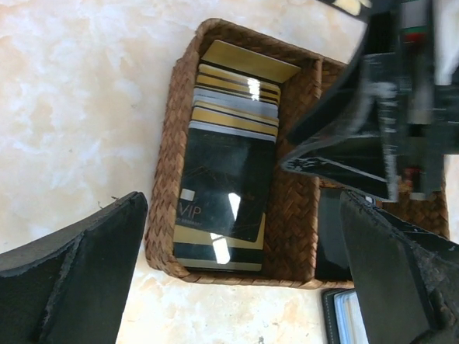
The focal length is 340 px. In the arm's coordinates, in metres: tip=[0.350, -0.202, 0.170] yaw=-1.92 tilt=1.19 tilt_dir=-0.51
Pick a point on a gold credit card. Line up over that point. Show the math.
Gold credit card: at (223, 54)
Going straight down, the gripper lands at: (173, 226)
Error right in the picture ≈ 0.026 m
Error up in the picture ≈ 0.146 m
Picture right, in the arm's axes = (cos(yaw), sin(yaw)) = (cos(-1.92), sin(-1.92)) = (-0.342, -0.940)
Picture up, in the arm's axes = (-sin(yaw), cos(yaw)) = (0.940, -0.342)
Move = error right × picture right + error up × picture up = 0.026 × (-0.342, -0.940) + 0.146 × (0.940, -0.342) = (0.128, -0.074) m
New position = tip + move = (0.350, -0.202) + (0.128, -0.074) = (0.478, -0.276) m
Length of the move = √(0.128² + (-0.074)²) = 0.148 m
Lined up before the move (within 0.02 m)? 0.148 ≥ 0.02, so no
